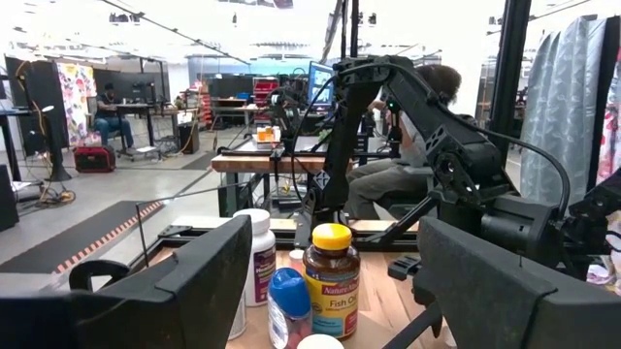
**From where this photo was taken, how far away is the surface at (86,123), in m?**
4.836 m.

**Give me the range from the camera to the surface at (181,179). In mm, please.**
Its depth is about 4142 mm.

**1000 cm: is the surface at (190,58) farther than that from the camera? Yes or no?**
no

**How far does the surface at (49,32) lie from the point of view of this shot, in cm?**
That's 456.0 cm.

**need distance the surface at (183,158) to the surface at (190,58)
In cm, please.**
I get 164.3 cm.

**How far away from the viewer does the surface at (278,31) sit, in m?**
I'd say 4.994 m.

